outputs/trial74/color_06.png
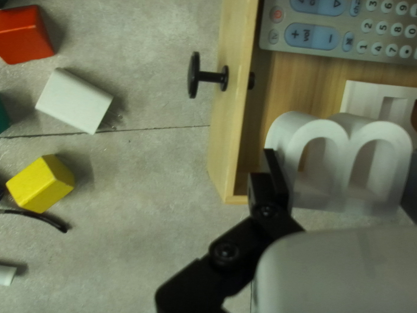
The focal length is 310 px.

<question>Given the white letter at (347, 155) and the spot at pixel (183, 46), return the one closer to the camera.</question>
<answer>The white letter at (347, 155).</answer>
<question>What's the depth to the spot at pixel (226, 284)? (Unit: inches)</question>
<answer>About 3.8 inches.</answer>
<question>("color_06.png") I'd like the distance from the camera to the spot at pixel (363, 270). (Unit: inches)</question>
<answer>About 2.7 inches.</answer>
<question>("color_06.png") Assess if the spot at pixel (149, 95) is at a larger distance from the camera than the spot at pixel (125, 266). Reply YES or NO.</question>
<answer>NO.</answer>
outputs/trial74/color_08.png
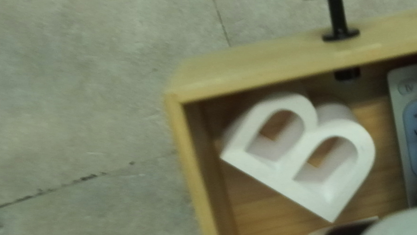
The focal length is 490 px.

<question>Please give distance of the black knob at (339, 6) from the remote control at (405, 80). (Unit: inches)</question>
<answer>About 2.2 inches.</answer>
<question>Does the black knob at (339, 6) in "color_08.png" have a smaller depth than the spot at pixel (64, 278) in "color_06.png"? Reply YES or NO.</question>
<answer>YES.</answer>
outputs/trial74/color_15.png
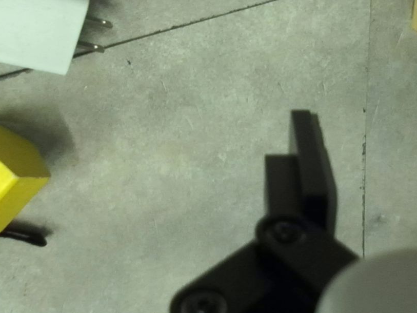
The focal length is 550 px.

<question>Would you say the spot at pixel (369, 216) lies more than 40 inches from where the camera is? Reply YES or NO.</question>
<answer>NO.</answer>
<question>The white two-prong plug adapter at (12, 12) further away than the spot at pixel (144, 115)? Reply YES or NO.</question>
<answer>NO.</answer>
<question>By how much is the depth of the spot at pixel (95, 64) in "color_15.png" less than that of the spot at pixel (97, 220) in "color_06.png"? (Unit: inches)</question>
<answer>2.5 inches.</answer>
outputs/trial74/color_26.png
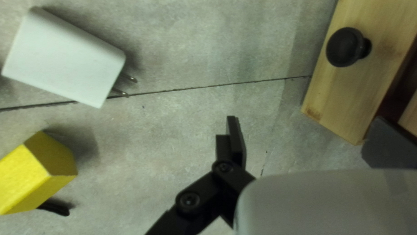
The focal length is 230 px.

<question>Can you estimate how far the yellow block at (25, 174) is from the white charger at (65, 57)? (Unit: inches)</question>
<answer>About 3.0 inches.</answer>
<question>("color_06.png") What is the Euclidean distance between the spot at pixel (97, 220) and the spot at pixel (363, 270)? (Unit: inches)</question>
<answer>About 12.4 inches.</answer>
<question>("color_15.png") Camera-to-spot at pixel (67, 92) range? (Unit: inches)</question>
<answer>About 11.0 inches.</answer>
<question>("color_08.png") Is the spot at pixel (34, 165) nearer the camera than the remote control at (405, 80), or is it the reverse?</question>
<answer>The remote control at (405, 80).</answer>
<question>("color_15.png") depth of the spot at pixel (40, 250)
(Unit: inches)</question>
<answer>About 13.0 inches.</answer>
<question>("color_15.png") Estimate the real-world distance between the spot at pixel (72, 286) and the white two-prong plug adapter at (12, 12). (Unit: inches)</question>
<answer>About 7.5 inches.</answer>
